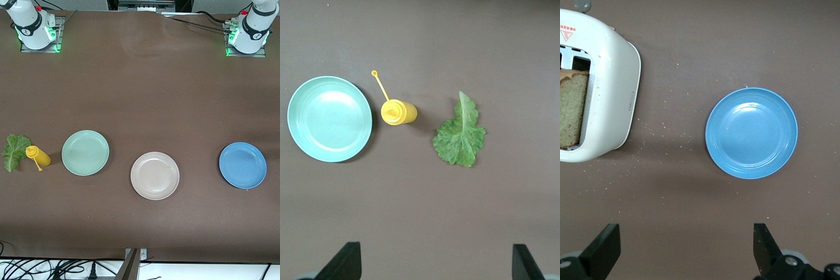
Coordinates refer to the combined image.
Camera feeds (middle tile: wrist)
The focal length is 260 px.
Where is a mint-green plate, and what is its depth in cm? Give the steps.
Location: (329, 117)
Endpoints: (330, 76), (330, 162)
Size in pixels = 162 − 76 = 86 px
True size ≈ 19.8 cm
Depth = focal length × true size ÷ size in pixels = 260 × 19.8 ÷ 86 = 59.9 cm
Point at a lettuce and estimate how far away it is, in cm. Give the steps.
Location: (460, 134)
Endpoints: (446, 161), (477, 110)
Size in pixels = √((477 − 446)² + (161 − 110)²) = 60 px
True size ≈ 14.2 cm
Depth = focal length × true size ÷ size in pixels = 260 × 14.2 ÷ 60 = 61.5 cm
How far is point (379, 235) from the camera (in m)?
0.660
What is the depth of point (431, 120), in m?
0.619
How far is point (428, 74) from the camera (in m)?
0.605
